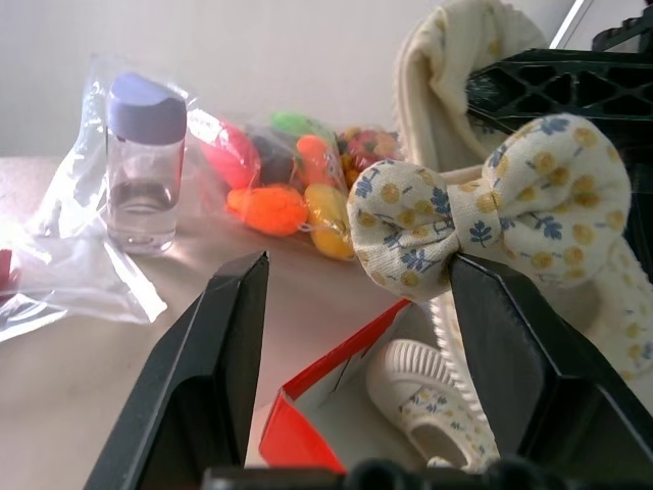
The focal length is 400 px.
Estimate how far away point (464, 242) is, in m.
0.096
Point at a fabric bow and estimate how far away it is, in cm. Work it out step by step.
Pixel: (545, 209)
Endpoints: (358, 256), (628, 182)
Size in the image = sqrt((628 - 358)^2 + (256 - 182)^2) = 280 px
Physical size: about 6.5 cm
Distance from the camera = focal length * physical size / size in the image = 400 * 6.5 / 280 = 9.3 cm
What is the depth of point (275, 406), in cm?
21.0
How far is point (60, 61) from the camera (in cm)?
46.8
